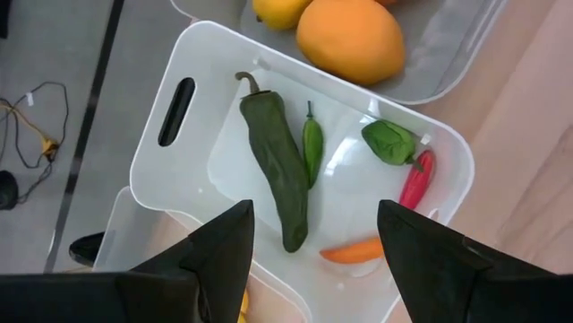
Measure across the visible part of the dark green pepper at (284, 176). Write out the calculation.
True size ≈ 14.1 cm
Edges: (250, 74), (305, 238)
Size in pixels = √((305 − 250)² + (238 − 74)²) = 173 px
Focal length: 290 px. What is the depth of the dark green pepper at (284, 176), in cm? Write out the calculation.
Depth = focal length × true size ÷ size in pixels = 290 × 14.1 ÷ 173 = 23.6 cm
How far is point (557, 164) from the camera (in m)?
0.187
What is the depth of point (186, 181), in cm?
25.5
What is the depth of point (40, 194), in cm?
181.8
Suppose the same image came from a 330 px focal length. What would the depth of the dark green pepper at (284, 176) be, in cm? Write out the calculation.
Depth = focal length × true size ÷ size in pixels = 330 × 14.1 ÷ 173 = 26.9 cm
